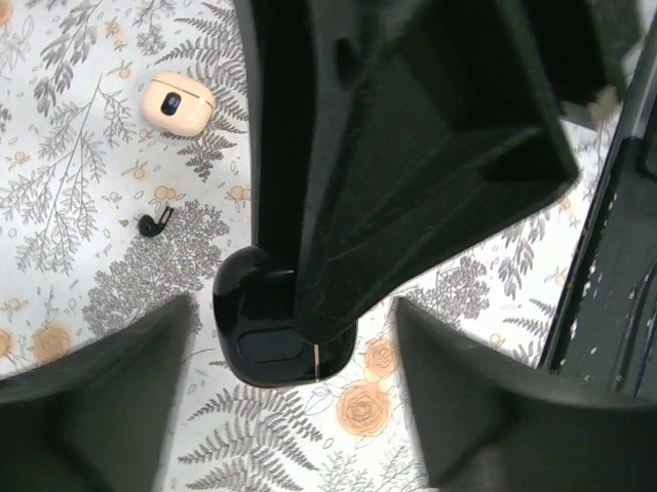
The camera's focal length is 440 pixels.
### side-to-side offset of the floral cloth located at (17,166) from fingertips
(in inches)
Best guess: 8.7 inches to the left.

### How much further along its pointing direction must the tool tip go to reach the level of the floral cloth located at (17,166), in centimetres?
Something like 19.3 centimetres.

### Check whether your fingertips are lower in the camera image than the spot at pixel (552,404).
No.

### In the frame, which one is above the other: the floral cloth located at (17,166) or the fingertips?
In the frame, the floral cloth located at (17,166) is above the fingertips.

